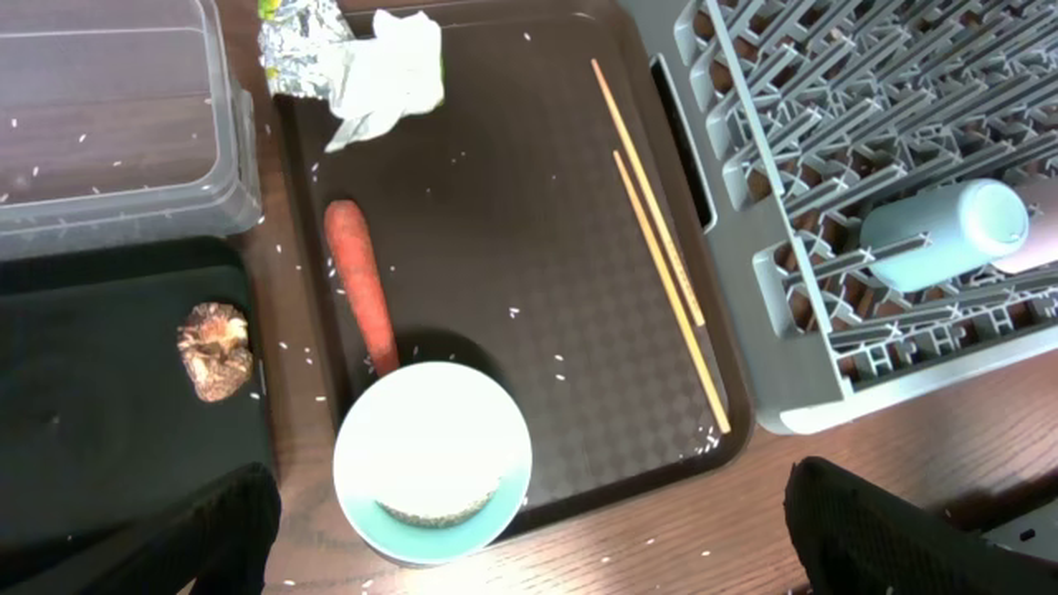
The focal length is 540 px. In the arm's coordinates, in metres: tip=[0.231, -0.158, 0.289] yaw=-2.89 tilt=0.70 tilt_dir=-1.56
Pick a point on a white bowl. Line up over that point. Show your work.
White bowl: pixel (433, 463)
Going straight down, the gripper lands at: (446, 434)
Error right in the picture: about -0.007 m
Error up in the picture: about -0.020 m
Picture right, in the arm's axes = (cos(yaw), sin(yaw)) = (cos(-2.89), sin(-2.89)) = (-0.969, -0.249)
Picture up, in the arm's axes = (-sin(yaw), cos(yaw)) = (0.249, -0.969)
Move = error right * picture right + error up * picture up = -0.007 * (-0.969, -0.249) + (-0.020) * (0.249, -0.969) = (0.002, 0.021) m
Target = tip + move = (0.231, -0.158) + (0.002, 0.021) = (0.233, -0.137) m
Length of the move = sqrt(0.002^2 + 0.021^2) = 0.021 m
Lined up to begin with (within 0.02 m)? 0.021 >= 0.02, so no
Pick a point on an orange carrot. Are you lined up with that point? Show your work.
Orange carrot: pixel (359, 286)
Going straight down, the gripper lands at: (446, 434)
Error right in the picture: about -0.064 m
Error up in the picture: about 0.097 m
Picture right, in the arm's axes = (cos(yaw), sin(yaw)) = (cos(-2.89), sin(-2.89)) = (-0.969, -0.249)
Picture up, in the arm's axes = (-sin(yaw), cos(yaw)) = (0.249, -0.969)
Move = error right * picture right + error up * picture up = -0.064 * (-0.969, -0.249) + 0.097 * (0.249, -0.969) = (0.086, -0.078) m
Target = tip + move = (0.231, -0.158) + (0.086, -0.078) = (0.317, -0.236) m
Length of the move = sqrt(0.086^2 + (-0.078)^2) = 0.116 m
Lined up (within 0.02 m)? 0.116 >= 0.02, so no
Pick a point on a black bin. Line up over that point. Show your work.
Black bin: pixel (100, 432)
Going straight down, the gripper lands at: (446, 434)
Error right in the picture: about -0.218 m
Error up in the picture: about -0.002 m
Picture right, in the arm's axes = (cos(yaw), sin(yaw)) = (cos(-2.89), sin(-2.89)) = (-0.969, -0.249)
Picture up, in the arm's axes = (-sin(yaw), cos(yaw)) = (0.249, -0.969)
Move = error right * picture right + error up * picture up = -0.218 * (-0.969, -0.249) + (-0.002) * (0.249, -0.969) = (0.211, 0.056) m
Target = tip + move = (0.231, -0.158) + (0.211, 0.056) = (0.442, -0.102) m
Length of the move = sqrt(0.211^2 + 0.056^2) = 0.218 m
Lined up to begin with (within 0.02 m)? 0.218 >= 0.02, so no
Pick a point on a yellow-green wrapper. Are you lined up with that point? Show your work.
Yellow-green wrapper: pixel (301, 35)
Going straight down, the gripper lands at: (446, 434)
Error right in the picture: about -0.113 m
Error up in the picture: about 0.263 m
Picture right, in the arm's axes = (cos(yaw), sin(yaw)) = (cos(-2.89), sin(-2.89)) = (-0.969, -0.249)
Picture up, in the arm's axes = (-sin(yaw), cos(yaw)) = (0.249, -0.969)
Move = error right * picture right + error up * picture up = -0.113 * (-0.969, -0.249) + 0.263 * (0.249, -0.969) = (0.175, -0.227) m
Target = tip + move = (0.231, -0.158) + (0.175, -0.227) = (0.406, -0.385) m
Length of the move = sqrt(0.175^2 + (-0.227)^2) = 0.287 m
Lined up (within 0.02 m)? 0.287 >= 0.02, so no
